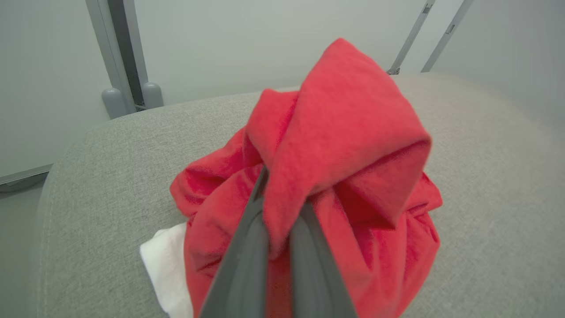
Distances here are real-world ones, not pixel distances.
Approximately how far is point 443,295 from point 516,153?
304 mm

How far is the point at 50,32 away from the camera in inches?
13.06

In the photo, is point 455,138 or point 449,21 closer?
point 455,138

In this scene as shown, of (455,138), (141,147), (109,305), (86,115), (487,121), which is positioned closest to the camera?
(109,305)

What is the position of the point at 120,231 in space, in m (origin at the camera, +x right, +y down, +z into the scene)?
(-0.119, 0.055, 0.155)

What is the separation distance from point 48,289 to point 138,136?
5.82 inches

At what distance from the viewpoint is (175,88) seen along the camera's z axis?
525 millimetres

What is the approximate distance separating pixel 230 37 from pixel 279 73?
0.195 m

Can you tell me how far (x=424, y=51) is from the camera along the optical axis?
0.886 m

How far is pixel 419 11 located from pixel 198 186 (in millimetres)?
1100

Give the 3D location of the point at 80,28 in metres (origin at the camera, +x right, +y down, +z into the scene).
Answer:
(-0.351, -0.223, 0.353)

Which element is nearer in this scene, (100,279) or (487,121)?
(100,279)

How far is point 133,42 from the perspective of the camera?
0.413 metres

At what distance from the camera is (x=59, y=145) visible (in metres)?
0.453

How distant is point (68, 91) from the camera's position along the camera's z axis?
0.402m

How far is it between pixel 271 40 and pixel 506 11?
2.458 feet

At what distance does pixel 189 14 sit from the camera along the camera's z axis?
1.424 ft

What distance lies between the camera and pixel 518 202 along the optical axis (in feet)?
0.746

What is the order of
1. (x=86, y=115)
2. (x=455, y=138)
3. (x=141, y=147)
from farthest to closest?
(x=86, y=115)
(x=455, y=138)
(x=141, y=147)

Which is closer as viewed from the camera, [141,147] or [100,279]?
[100,279]

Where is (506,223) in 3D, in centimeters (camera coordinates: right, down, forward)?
(22.4, 6.6, 20.2)

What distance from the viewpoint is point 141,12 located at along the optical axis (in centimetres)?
38.9

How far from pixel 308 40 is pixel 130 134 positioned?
0.581 meters
